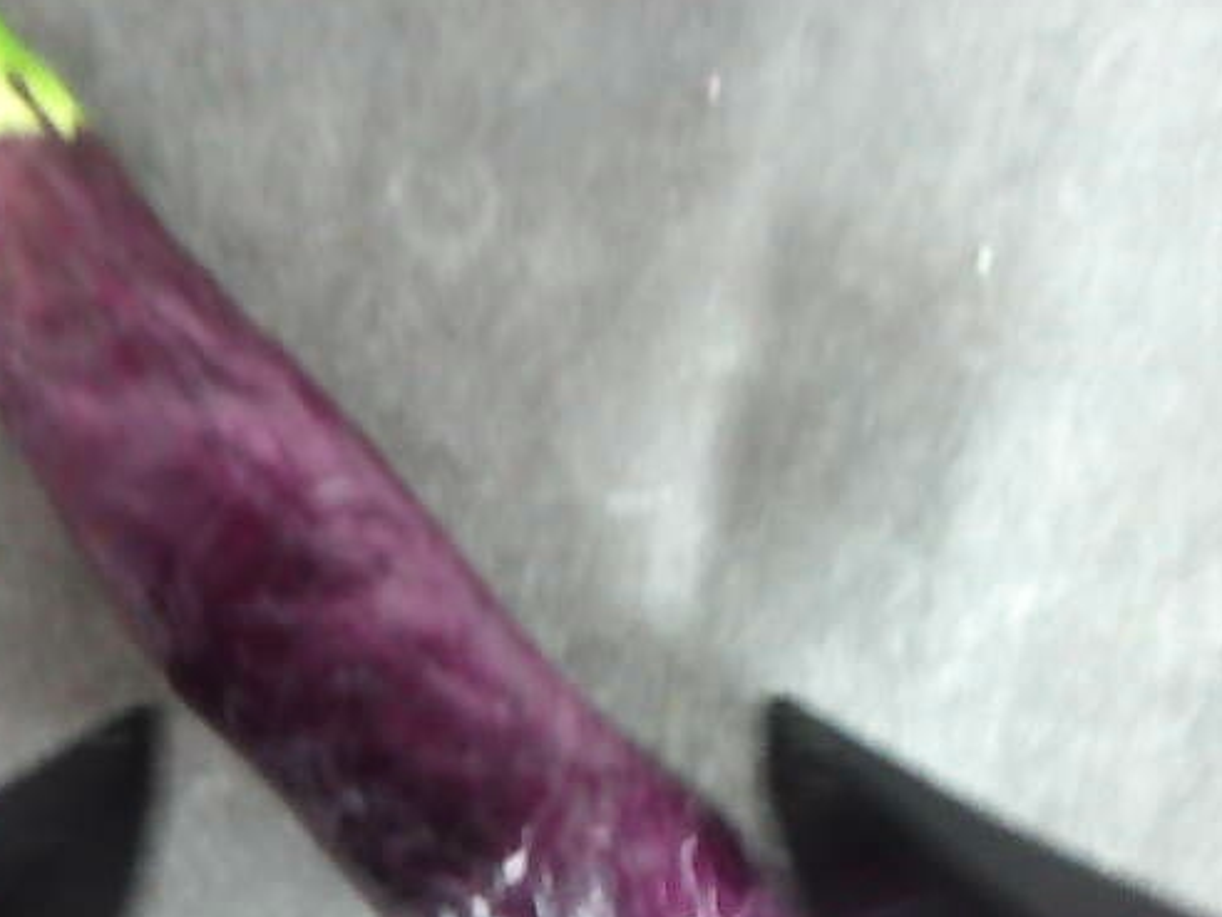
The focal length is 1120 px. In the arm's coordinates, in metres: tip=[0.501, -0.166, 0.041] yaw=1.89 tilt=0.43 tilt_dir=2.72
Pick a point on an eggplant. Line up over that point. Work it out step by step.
Eggplant: at (371, 657)
Spot straight below the gripper: (460, 734)
Error right in the picture ≈ -0.014 m
Error up in the picture ≈ 0.013 m
Picture right, in the arm's axes = (cos(yaw), sin(yaw)) = (cos(1.89), sin(1.89)) = (-0.314, 0.949)
Picture up, in the arm's axes = (-sin(yaw), cos(yaw)) = (-0.949, -0.314)
Move = error right · picture right + error up · picture up = -0.014 · (-0.314, 0.949) + 0.013 · (-0.949, -0.314) = (-0.008, -0.017) m
Target = tip + move = (0.501, -0.166) + (-0.008, -0.017) = (0.493, -0.183) m
Length of the move = √((-0.008)² + (-0.017)²) = 0.019 m
Lined up before the move (within 0.02 m)? 0.019 < 0.02, so yes
